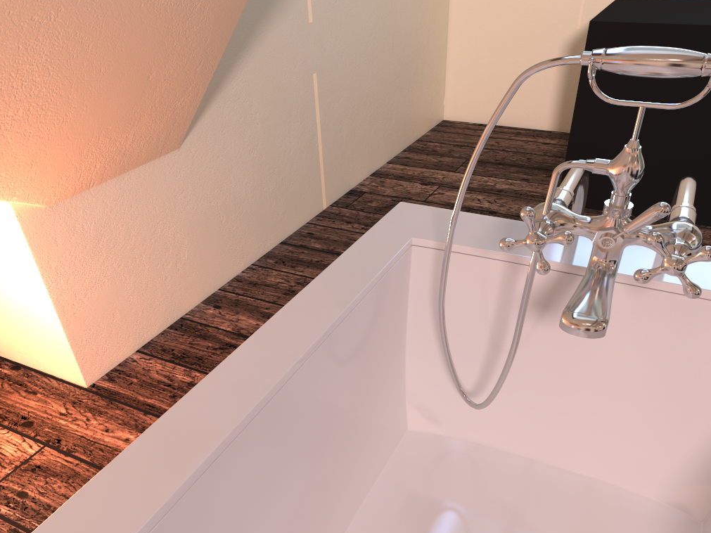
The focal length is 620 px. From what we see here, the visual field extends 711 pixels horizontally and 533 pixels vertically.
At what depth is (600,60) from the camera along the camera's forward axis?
27.6 inches

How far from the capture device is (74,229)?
165 centimetres

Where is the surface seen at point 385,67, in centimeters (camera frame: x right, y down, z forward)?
(15, -99, 315)

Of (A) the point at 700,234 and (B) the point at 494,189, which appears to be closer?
(A) the point at 700,234

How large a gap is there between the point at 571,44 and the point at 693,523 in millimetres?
3099

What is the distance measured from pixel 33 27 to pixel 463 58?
124 inches

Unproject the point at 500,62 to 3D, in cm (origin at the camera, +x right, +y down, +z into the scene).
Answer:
(86, -122, 377)

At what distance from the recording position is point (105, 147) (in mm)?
1566

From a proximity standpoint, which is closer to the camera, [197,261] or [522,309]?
[522,309]

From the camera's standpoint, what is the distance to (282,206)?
8.40 feet

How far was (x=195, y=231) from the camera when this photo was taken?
2.10m

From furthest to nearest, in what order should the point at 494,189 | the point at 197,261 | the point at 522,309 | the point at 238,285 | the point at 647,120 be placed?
the point at 494,189 > the point at 647,120 > the point at 238,285 > the point at 197,261 > the point at 522,309

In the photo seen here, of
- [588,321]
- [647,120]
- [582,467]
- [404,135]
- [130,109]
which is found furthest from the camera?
[404,135]

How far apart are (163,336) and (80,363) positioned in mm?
308

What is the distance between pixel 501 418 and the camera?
1.16 m

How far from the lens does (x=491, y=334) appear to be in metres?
1.12

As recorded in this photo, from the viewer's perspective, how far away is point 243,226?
235 centimetres

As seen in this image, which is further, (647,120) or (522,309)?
(647,120)

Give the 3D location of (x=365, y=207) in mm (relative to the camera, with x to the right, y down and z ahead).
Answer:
(46, -275, 2905)

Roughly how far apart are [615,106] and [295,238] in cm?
141

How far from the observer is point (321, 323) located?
89 centimetres

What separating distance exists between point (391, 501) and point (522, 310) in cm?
44

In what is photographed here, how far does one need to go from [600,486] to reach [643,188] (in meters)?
1.89
